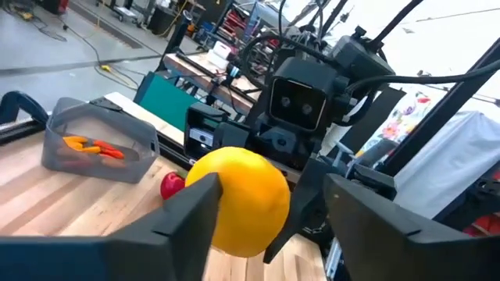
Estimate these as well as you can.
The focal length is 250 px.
fingers -> the yellow-orange oval fruit: lateral, vertical, depth? Give it in millimetres.
-> left 9 millimeters, down 8 millimeters, back 2 millimeters
